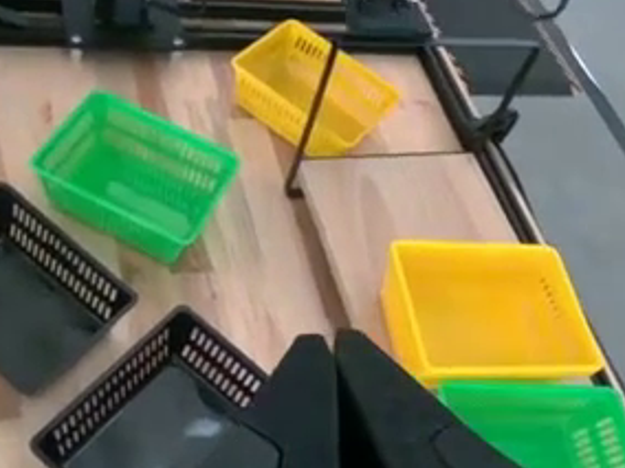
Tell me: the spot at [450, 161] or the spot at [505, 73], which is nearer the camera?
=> the spot at [450, 161]
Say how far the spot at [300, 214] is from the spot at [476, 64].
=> approximately 1934 millimeters
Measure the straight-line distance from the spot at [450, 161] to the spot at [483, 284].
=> approximately 176 millimeters
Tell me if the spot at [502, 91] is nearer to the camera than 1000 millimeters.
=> no
